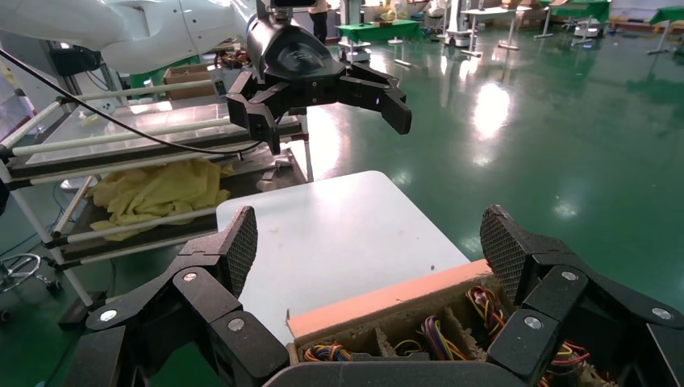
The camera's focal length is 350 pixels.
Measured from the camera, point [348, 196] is 1051 millimeters away.
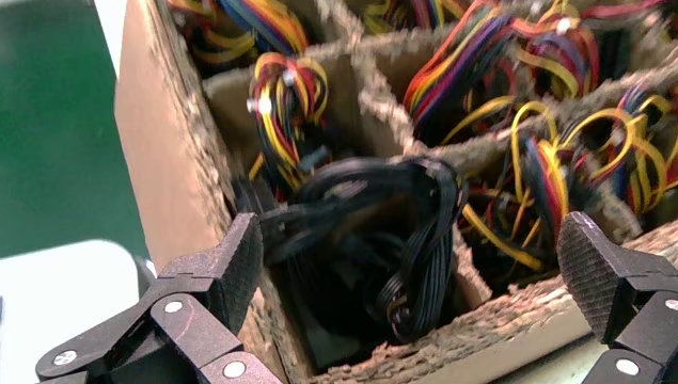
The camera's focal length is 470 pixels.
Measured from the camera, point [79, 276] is 912 millimeters away.
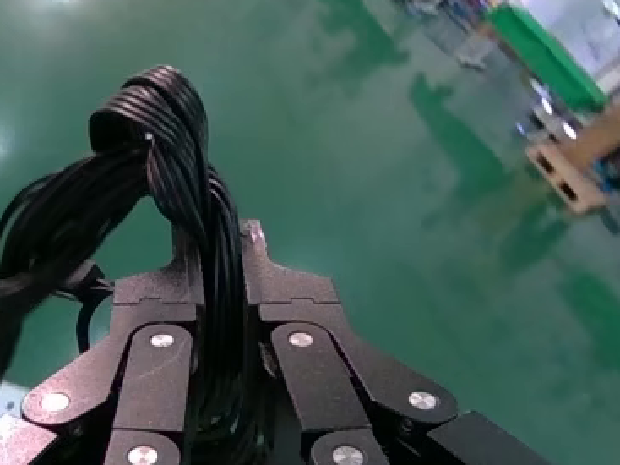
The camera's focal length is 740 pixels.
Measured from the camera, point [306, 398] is 102 millimeters away.
